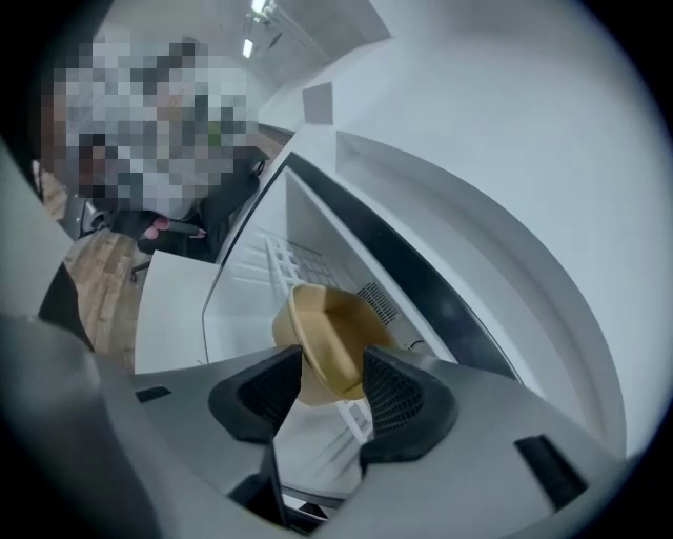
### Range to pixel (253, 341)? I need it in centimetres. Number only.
39.9

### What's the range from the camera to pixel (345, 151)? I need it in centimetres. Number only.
71.3

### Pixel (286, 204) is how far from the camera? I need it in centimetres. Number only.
25.3

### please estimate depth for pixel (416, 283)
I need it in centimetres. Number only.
8.5

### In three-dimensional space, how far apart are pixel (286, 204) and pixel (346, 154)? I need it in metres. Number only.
0.690

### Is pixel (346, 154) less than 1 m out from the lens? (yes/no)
yes

